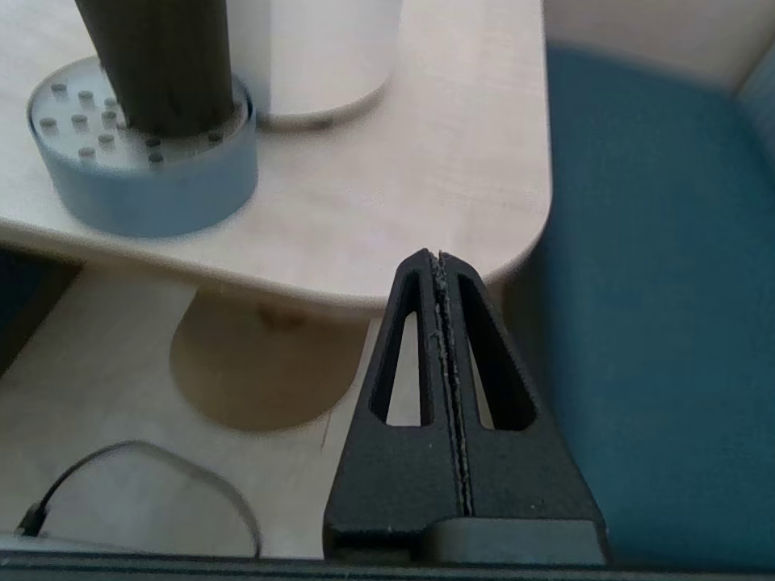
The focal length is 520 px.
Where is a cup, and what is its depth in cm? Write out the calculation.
Location: (155, 65)
Opposite edges: (105, 71), (230, 61)
Apparent size = sqrt((230 - 105)**2 + (71 - 61)**2) = 125 px
Actual size ~ 6.1 cm
Depth = focal length * actual size / apparent size = 520 * 6.1 / 125 = 25.4 cm
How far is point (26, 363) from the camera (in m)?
0.99
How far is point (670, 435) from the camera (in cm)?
60.8
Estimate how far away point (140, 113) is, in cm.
27.0
